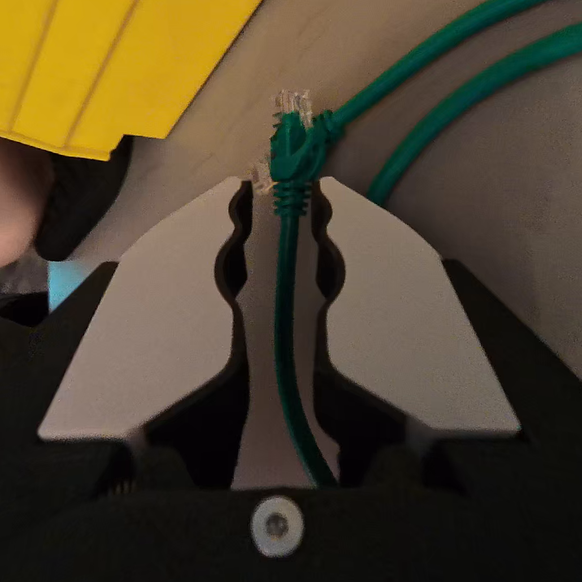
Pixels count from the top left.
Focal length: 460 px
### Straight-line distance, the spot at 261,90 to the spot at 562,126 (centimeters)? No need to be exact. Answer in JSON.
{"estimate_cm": 12}

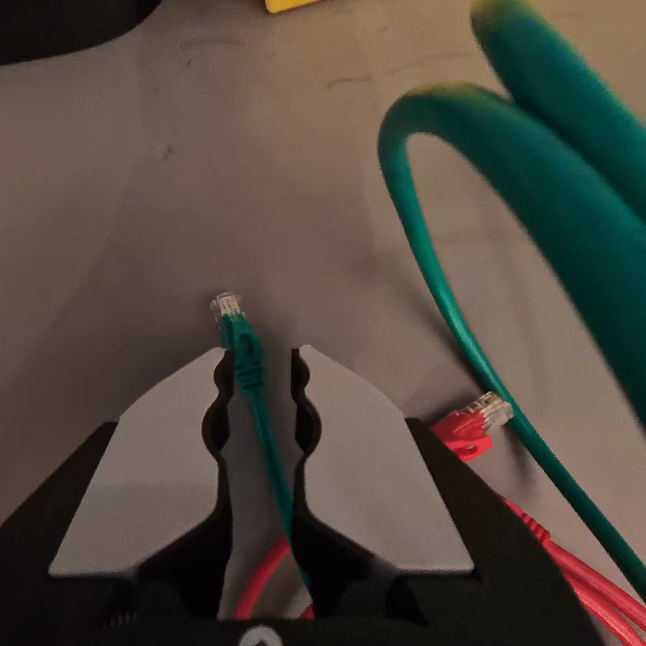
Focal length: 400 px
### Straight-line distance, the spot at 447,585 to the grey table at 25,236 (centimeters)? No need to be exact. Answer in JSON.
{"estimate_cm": 20}

